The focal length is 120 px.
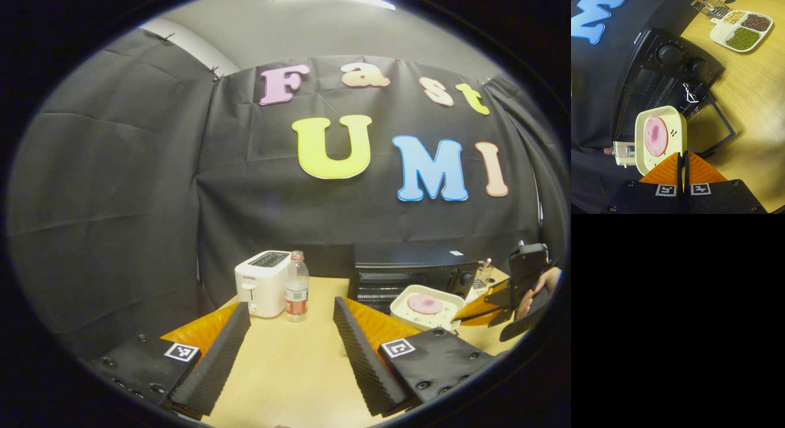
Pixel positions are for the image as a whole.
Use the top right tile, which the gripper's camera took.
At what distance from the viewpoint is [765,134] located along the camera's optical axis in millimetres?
157

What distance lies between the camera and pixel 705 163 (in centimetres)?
10.8

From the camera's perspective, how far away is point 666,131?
182 mm

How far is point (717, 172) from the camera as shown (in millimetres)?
88

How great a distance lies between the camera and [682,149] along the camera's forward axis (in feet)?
0.447

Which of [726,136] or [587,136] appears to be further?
[587,136]

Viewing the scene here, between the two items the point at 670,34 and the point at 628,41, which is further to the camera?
the point at 628,41

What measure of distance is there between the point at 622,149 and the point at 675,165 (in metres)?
0.437

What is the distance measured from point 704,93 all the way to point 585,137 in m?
1.017

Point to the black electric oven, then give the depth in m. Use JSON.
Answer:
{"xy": [669, 63], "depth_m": 0.177}

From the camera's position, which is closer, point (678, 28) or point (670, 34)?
point (670, 34)

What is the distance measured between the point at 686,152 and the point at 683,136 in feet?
0.076

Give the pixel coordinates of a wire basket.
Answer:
(711, 6)

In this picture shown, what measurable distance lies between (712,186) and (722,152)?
0.192 m

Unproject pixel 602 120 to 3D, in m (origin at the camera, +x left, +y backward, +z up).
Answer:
(0.544, -0.697, -0.111)

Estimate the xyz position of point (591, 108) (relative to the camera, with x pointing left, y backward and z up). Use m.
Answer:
(0.574, -0.605, -0.014)

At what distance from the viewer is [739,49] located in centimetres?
19.9

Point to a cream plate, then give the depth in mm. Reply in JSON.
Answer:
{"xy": [674, 123], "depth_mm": 175}

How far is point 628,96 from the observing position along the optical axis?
22.3cm

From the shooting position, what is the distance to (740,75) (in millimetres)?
212
